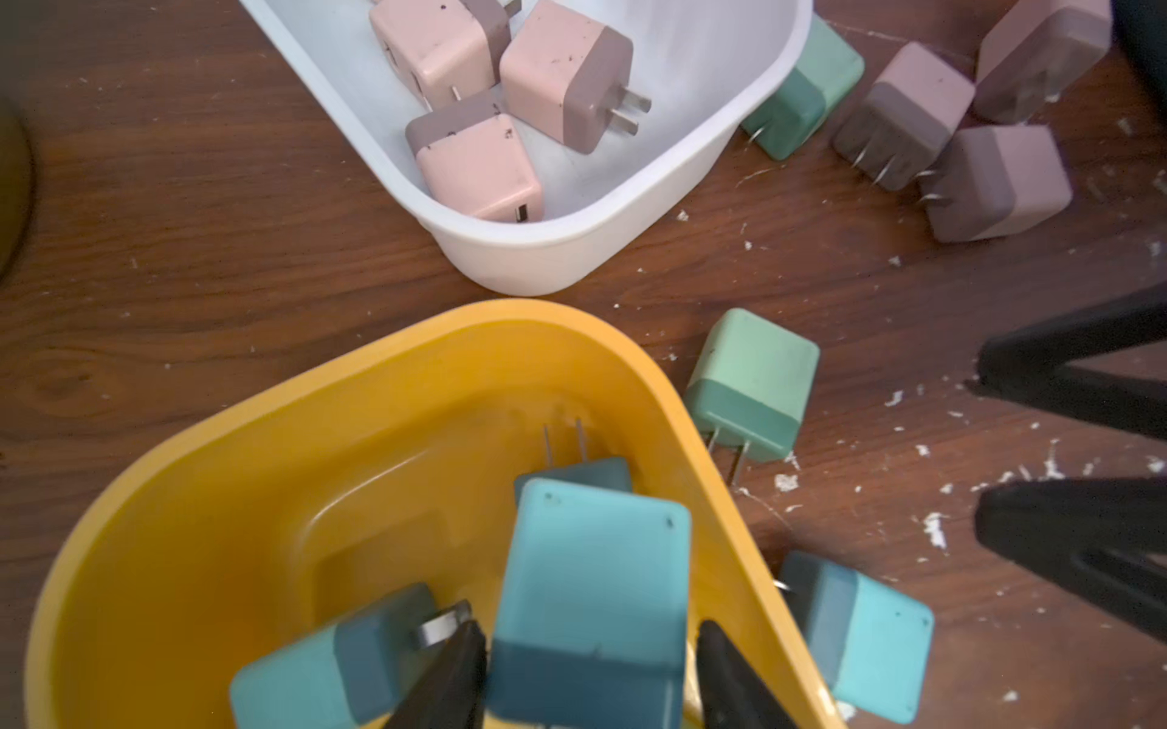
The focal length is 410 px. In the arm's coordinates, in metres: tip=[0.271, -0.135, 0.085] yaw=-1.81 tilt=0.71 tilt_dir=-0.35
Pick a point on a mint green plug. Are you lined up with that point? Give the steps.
Mint green plug: at (788, 117)
Where the gripper would land, going straight down: (584, 628)
Offset right in the image ≈ 0.096 m
Offset up in the image ≈ 0.183 m
Image right, in the arm's axes = (cos(yaw), sin(yaw)) = (cos(-1.81), sin(-1.81)) = (-0.237, -0.972)
Image up, in the arm's axes = (-sin(yaw), cos(yaw)) = (0.972, -0.237)
Move = offset right × image right + offset up × image up = 0.096 × (-0.237, -0.972) + 0.183 × (0.972, -0.237) = (0.155, -0.137) m
New position = tip + move = (0.271, -0.135) + (0.155, -0.137) = (0.426, -0.272) m
Distance to move = √(0.155² + (-0.137)²) = 0.207 m
Lined up (within 0.02 m)? 0.207 ≥ 0.02, so no
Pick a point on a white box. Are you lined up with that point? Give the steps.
White box: at (719, 54)
Where the gripper would land, going straight down: (584, 628)
Offset right in the image ≈ 0.061 m
Offset up in the image ≈ 0.199 m
Image right, in the arm's axes = (cos(yaw), sin(yaw)) = (cos(-1.81), sin(-1.81)) = (-0.237, -0.972)
Image up, in the arm's axes = (-sin(yaw), cos(yaw)) = (0.972, -0.237)
Move = offset right × image right + offset up × image up = 0.061 × (-0.237, -0.972) + 0.199 × (0.972, -0.237) = (0.179, -0.106) m
New position = tip + move = (0.271, -0.135) + (0.179, -0.106) = (0.450, -0.241) m
Distance to move = √(0.179² + (-0.106)²) = 0.208 m
Lined up (within 0.02 m)? 0.208 ≥ 0.02, so no
